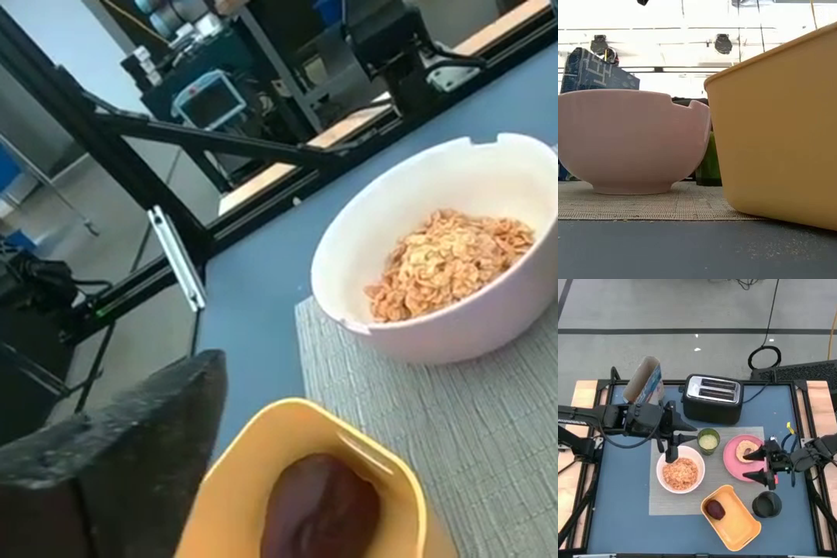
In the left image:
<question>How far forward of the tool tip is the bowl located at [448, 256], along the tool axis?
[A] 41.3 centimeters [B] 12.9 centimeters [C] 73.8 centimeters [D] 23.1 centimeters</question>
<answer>D</answer>
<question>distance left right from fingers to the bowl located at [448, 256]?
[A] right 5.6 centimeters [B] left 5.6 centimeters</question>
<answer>A</answer>
